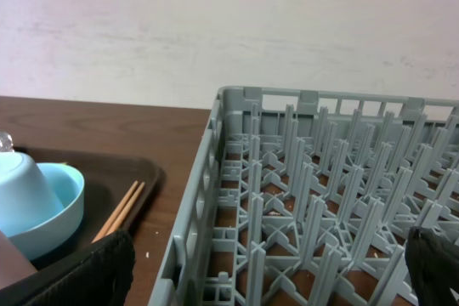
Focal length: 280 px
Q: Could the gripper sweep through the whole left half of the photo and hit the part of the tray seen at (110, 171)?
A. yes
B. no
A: A
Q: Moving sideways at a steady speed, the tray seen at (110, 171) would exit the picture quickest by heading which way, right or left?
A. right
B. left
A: B
